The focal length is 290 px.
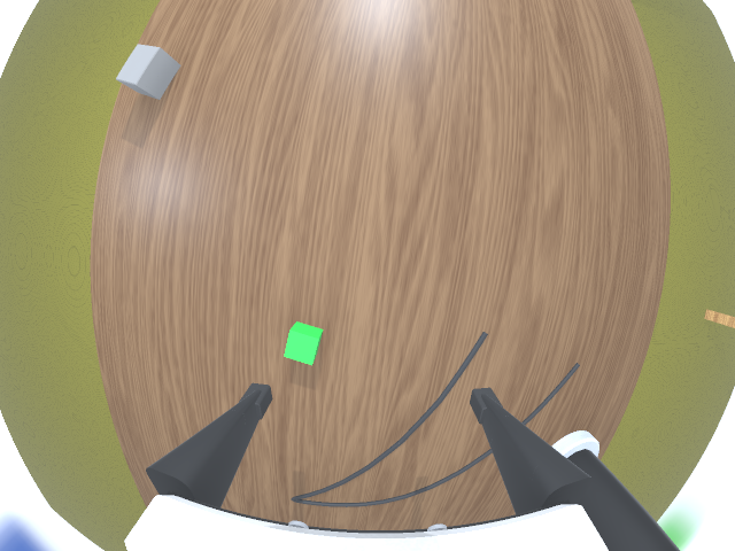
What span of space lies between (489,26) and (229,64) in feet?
0.81

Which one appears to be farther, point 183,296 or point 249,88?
point 183,296

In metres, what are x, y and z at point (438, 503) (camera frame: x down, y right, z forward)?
(0.257, 0.080, 0.253)

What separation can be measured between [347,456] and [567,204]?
12.17 inches

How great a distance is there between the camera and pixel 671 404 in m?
1.13

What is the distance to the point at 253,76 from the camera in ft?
0.65

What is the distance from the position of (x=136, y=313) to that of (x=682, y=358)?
2.58m

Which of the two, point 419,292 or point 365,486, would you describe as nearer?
point 419,292

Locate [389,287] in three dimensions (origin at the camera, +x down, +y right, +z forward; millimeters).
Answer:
(9, 17, 221)

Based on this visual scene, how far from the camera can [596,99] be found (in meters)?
0.20

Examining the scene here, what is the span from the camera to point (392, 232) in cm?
21.6

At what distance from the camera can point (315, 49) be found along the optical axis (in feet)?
0.64

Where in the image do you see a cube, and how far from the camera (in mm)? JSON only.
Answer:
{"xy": [303, 342], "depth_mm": 204}

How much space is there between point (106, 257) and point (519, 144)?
1.345 feet

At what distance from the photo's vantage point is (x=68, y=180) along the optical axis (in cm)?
93.5

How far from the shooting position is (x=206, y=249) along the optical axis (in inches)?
8.54

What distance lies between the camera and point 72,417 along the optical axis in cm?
112.7
